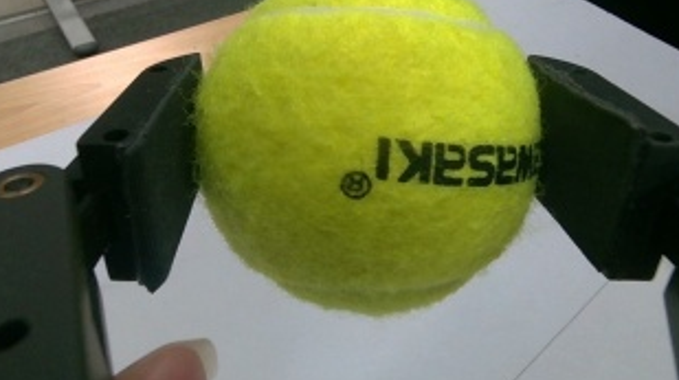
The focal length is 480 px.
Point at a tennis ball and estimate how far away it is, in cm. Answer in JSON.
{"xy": [368, 97], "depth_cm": 8.0}
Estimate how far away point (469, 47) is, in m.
0.09
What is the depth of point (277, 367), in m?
0.23
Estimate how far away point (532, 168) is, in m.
0.09
